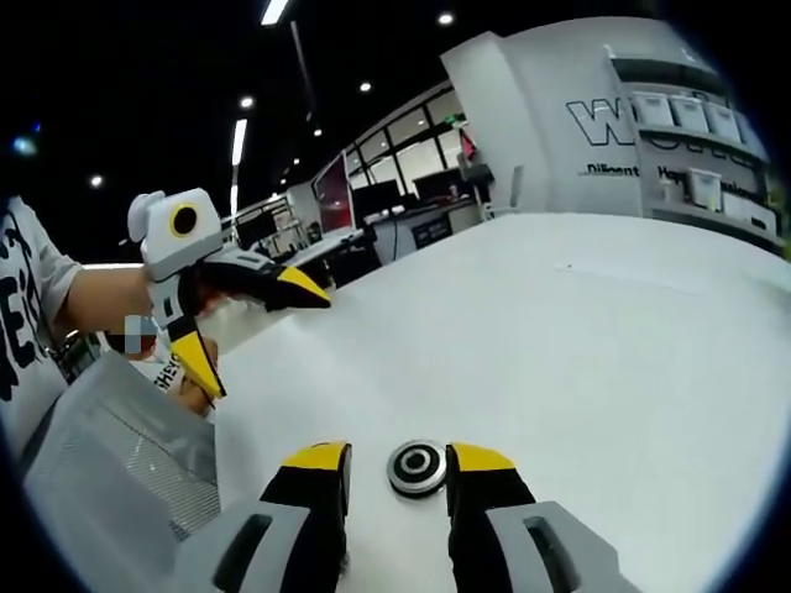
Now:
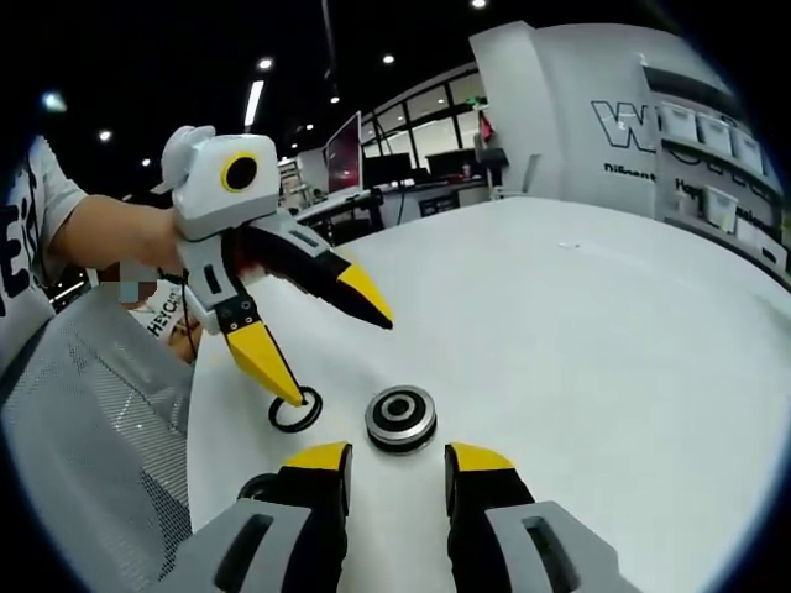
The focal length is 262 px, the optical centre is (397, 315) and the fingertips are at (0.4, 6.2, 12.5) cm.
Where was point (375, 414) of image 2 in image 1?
[395, 467]
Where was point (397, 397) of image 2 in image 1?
[414, 451]
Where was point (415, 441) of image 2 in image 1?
[432, 489]
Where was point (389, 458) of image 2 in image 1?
[409, 504]
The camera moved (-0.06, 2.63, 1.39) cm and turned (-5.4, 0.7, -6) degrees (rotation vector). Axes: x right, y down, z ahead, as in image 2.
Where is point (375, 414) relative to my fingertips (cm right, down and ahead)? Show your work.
In image 1: (395, 467)
Lens distortion: too large to triangulate
Estimated depth ≈ 14.8 cm
Right of the camera ≈ -1.4 cm
Down from the camera ≈ 5.9 cm
Offset = (right, down, depth) − fingertips = (-1.4, 5.9, 14.8) − (0.4, 6.2, 12.5) = (-1.8, -0.3, 2.3) cm
Between the fingers? no
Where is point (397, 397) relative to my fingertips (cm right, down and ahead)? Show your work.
In image 1: (414, 451)
Lens distortion: too large to triangulate
Estimated depth ≈ 15.3 cm
Right of the camera = (x − centre x) × depth ÷ focal length = (397 − 397) × 15.3 ÷ 262 = 0.0 cm
Down from the camera = (y − centre y) × depth ÷ focal length = (397 − 315) × 15.3 ÷ 262 = 4.8 cm
Offset = (right, down, depth) − fingertips = (0.0, 4.8, 15.3) − (0.4, 6.2, 12.5) = (-0.4, -1.4, 2.8) cm
Between the fingers? no
